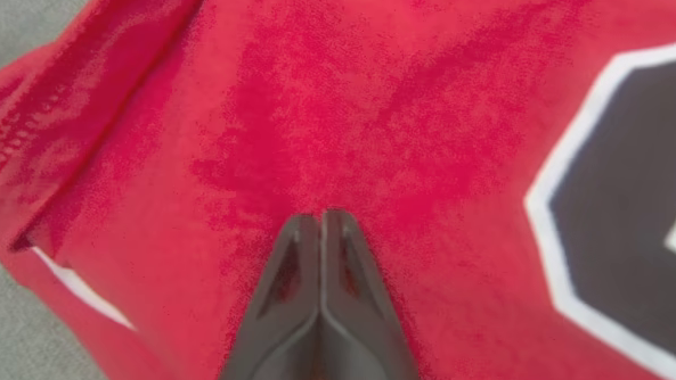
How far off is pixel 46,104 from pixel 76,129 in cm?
~0.9 centimeters
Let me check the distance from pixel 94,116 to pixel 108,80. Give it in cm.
~0.9 centimeters
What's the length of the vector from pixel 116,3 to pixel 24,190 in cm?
~4.7 centimeters
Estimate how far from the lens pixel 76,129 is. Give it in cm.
~11.8 centimeters
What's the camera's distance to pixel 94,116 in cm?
~11.8 centimeters
